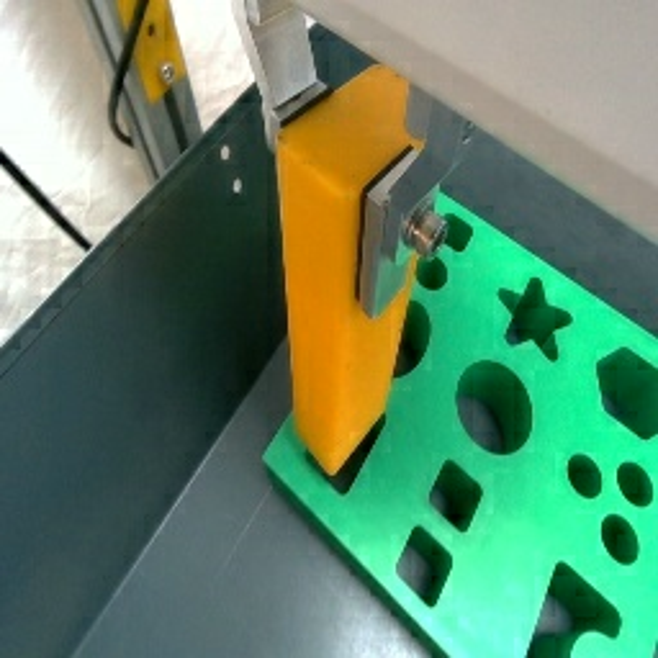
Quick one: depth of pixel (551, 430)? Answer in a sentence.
The distance between the lens and pixel (551, 430) is 26.9 cm.

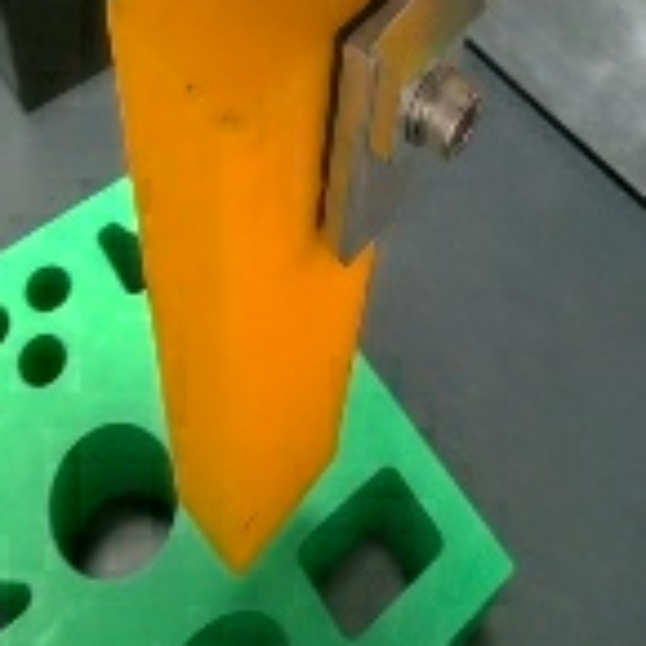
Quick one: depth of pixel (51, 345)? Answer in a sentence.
The distance between the lens and pixel (51, 345) is 31.3 cm.

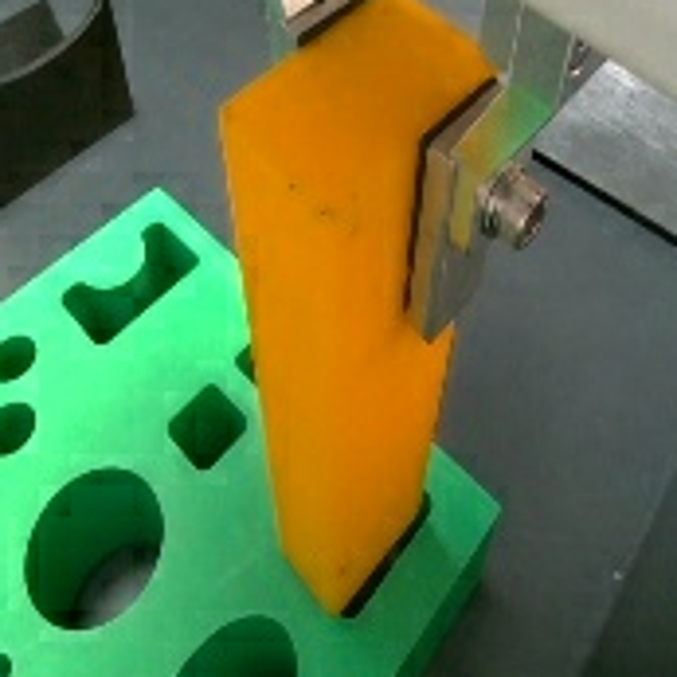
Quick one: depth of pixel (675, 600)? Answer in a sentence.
The distance between the lens and pixel (675, 600) is 22.7 cm.

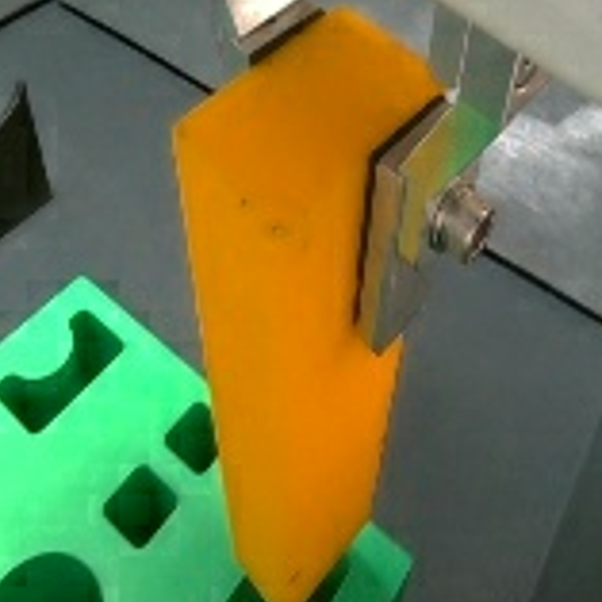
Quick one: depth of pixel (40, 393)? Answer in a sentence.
The distance between the lens and pixel (40, 393) is 32.0 cm.

